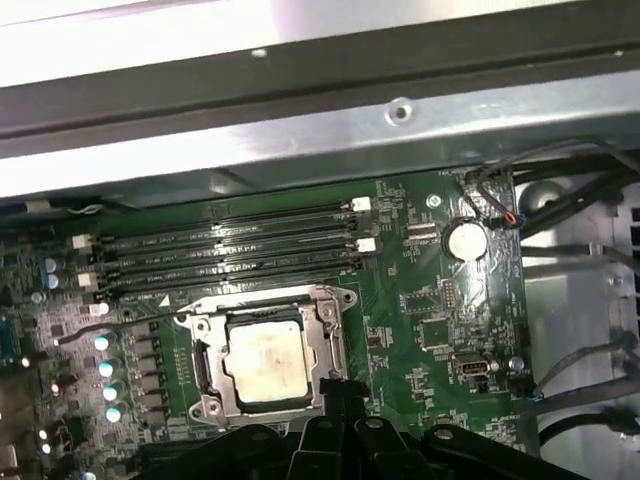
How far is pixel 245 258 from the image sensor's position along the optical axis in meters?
0.22

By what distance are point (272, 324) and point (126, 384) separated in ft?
0.32

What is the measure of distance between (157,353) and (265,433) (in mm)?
143

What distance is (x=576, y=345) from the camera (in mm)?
232

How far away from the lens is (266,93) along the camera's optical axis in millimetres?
67

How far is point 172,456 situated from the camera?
0.23 metres

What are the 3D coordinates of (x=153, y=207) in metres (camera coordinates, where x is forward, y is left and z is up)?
(0.222, 0.094, 0.021)

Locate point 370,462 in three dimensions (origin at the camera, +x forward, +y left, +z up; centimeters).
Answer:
(9.6, -1.2, -5.3)

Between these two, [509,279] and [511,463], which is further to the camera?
[509,279]

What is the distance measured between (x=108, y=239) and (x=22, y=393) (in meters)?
0.10

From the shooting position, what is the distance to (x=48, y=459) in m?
0.23

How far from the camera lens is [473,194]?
21.5 cm

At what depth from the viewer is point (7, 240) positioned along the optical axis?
22.7 centimetres

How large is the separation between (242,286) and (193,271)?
0.096 ft

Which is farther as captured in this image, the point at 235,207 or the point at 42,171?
the point at 235,207

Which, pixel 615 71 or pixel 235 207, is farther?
pixel 235 207

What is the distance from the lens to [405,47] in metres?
0.07
